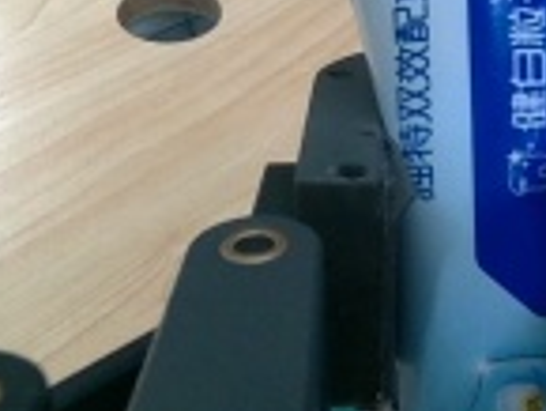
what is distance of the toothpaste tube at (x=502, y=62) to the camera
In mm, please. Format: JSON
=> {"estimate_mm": 81}
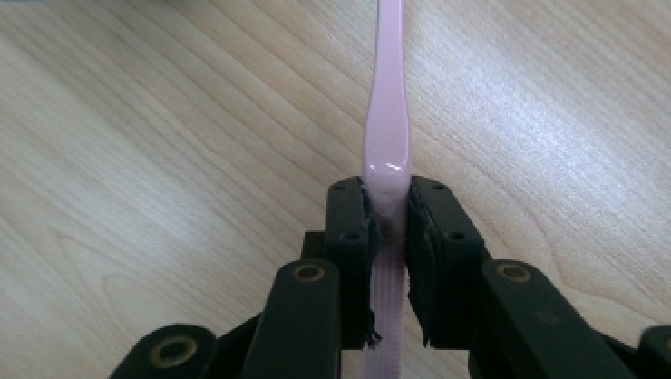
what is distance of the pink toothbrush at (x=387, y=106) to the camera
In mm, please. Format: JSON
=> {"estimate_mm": 105}
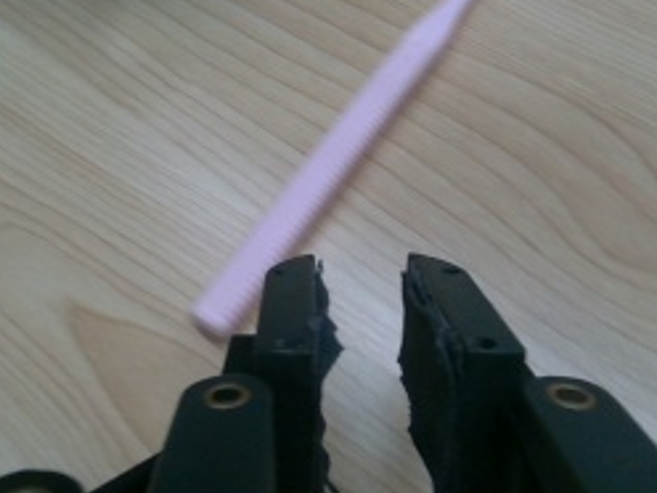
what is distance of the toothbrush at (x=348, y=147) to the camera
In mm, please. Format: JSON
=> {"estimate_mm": 168}
